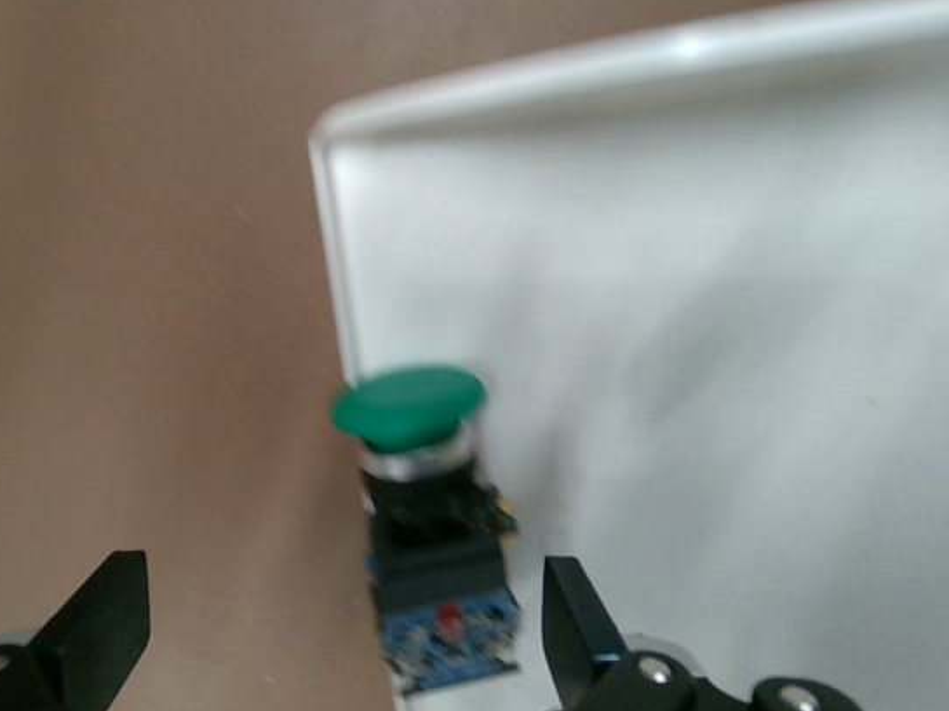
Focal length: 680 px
Question: where's the small green-capped push button at pixel [410, 408] from the tool tip, lateral vertical and depth
I need it in centimetres.
Answer: Right: 1.5 cm, up: 3.2 cm, forward: 3.8 cm

